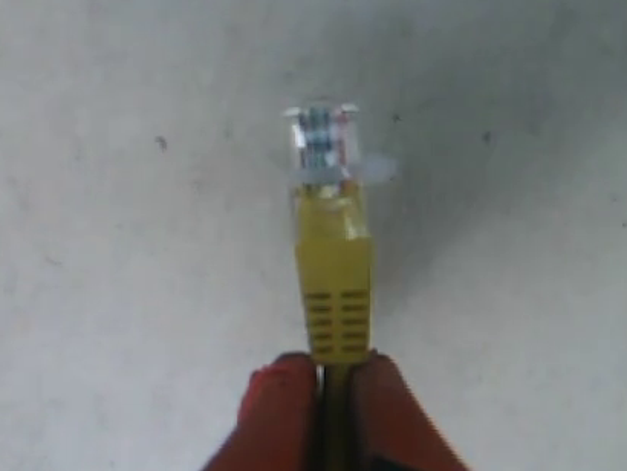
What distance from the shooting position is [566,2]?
14.3 centimetres

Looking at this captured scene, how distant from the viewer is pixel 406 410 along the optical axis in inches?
3.82

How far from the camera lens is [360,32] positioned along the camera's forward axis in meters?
0.143

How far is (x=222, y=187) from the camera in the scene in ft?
0.479

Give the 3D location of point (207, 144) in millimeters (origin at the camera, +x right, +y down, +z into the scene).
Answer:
(-21, -18, 145)

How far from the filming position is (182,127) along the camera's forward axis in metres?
0.145

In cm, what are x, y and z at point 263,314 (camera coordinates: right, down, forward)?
(-1.0, 1.5, 14.8)

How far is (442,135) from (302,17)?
3.5 cm

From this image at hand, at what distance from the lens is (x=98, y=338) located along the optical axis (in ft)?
0.487

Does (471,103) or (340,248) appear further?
(471,103)

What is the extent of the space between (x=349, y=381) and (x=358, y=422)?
1.2cm

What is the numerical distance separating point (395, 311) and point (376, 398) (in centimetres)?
5.0

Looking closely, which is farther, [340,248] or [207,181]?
[207,181]

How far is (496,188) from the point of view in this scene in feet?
0.479

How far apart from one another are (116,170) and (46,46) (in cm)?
2.7

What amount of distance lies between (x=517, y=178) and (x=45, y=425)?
104 mm

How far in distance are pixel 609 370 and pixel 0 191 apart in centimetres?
12.3

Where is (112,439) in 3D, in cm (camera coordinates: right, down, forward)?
(-3.9, 4.0, 15.0)

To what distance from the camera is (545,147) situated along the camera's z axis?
0.145 meters

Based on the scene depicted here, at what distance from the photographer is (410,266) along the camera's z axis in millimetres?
147
